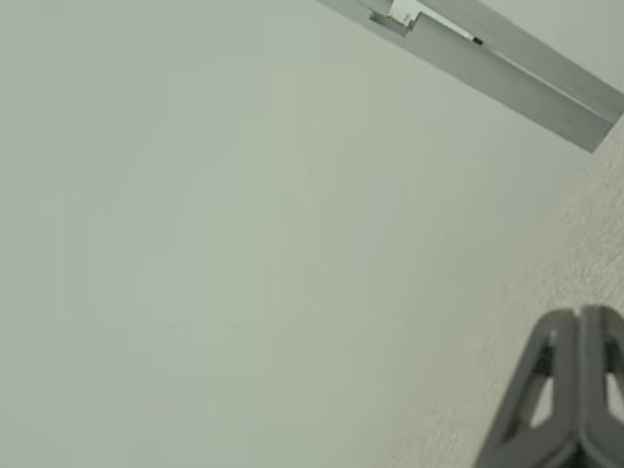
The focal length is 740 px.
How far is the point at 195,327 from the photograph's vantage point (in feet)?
3.268

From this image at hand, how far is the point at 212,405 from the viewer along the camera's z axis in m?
1.072

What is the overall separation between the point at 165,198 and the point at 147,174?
1.23 inches

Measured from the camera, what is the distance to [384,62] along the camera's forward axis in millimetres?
744

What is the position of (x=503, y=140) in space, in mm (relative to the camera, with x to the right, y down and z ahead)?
(194, -100, 762)

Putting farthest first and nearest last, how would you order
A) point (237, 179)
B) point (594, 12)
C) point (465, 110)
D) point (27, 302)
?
1. point (27, 302)
2. point (237, 179)
3. point (465, 110)
4. point (594, 12)

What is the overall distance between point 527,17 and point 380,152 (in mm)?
212

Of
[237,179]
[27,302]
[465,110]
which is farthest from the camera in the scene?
[27,302]

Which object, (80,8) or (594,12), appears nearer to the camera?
(594,12)

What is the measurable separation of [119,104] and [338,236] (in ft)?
0.827

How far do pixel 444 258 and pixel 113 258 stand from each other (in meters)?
0.377

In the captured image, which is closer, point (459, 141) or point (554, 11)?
point (554, 11)

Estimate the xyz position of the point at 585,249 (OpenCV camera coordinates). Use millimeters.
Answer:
(133, 7, 351)

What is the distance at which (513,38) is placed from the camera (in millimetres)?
695

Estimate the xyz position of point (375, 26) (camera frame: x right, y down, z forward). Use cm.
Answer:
(6.0, -19.7, 72.5)

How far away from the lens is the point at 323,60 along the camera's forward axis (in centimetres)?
75.9

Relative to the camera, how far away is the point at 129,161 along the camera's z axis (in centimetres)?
86.9

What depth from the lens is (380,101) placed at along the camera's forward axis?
770mm

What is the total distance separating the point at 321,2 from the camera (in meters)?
0.726

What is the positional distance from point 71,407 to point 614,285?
0.939 metres

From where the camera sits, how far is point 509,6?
67.8 centimetres

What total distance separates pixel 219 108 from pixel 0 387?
530 millimetres

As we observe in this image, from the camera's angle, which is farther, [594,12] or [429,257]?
[429,257]
